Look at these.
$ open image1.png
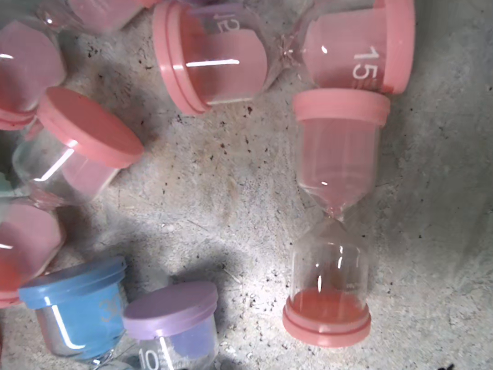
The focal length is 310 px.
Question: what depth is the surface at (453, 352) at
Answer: ~153 millimeters

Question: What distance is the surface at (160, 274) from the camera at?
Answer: ~189 millimeters

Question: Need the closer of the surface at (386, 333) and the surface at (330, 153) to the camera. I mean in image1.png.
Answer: the surface at (330, 153)

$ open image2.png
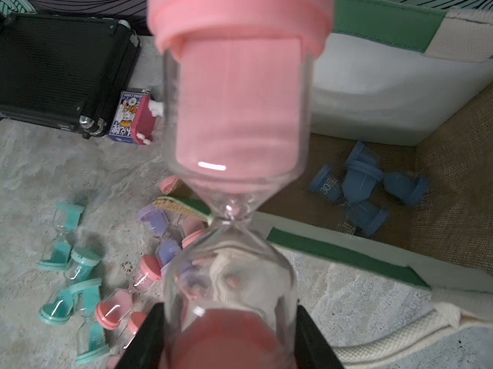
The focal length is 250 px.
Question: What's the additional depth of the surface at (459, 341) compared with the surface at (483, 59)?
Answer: ~152 millimeters

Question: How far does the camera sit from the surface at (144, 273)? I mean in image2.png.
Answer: ~392 millimeters

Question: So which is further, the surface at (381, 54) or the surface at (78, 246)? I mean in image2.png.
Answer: the surface at (78, 246)

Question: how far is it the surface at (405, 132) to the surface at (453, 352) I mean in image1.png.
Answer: ~123 millimeters

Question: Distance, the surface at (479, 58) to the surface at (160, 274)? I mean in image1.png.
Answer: ~207 millimeters

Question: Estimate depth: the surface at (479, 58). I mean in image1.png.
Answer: ~143 millimeters

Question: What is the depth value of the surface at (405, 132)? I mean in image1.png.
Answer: ~154 millimeters

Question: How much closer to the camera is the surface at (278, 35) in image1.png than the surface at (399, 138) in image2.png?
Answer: 196 millimeters

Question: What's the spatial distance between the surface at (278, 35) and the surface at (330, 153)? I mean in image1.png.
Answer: ~62 millimeters

